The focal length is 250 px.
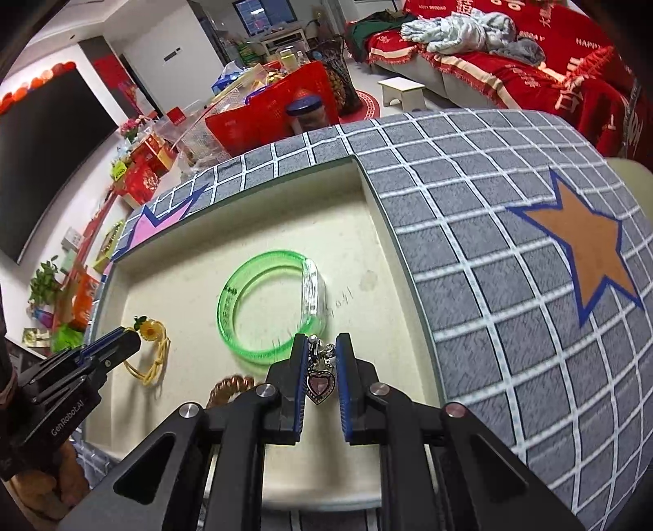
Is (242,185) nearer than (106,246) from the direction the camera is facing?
Yes

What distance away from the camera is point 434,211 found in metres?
0.169

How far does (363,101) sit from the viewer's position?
713mm

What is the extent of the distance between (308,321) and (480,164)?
205mm

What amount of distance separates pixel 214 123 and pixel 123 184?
1690 millimetres

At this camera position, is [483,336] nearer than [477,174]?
Yes

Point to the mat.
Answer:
[510,286]

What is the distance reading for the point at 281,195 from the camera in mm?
193

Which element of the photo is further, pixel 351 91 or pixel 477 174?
pixel 351 91

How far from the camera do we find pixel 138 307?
8.57 inches

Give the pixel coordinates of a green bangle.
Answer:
[265, 311]

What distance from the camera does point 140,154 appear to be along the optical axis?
1698 mm

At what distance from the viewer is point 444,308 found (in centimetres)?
13.4

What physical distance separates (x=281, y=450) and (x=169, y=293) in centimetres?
17.2

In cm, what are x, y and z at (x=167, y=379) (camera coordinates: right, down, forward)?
(-11.9, 7.9, 16.0)

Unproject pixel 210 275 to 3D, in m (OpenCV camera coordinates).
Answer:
(-0.092, -0.004, 0.200)

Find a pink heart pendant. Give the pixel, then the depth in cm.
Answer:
(319,384), 11.9 cm

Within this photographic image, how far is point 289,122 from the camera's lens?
534 mm

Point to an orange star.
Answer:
(588, 245)

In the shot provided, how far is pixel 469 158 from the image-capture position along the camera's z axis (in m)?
0.187

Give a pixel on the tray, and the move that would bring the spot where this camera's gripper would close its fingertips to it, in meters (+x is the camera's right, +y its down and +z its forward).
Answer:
(196, 294), offset (-0.105, -0.024, 0.065)

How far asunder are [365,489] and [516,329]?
122 millimetres
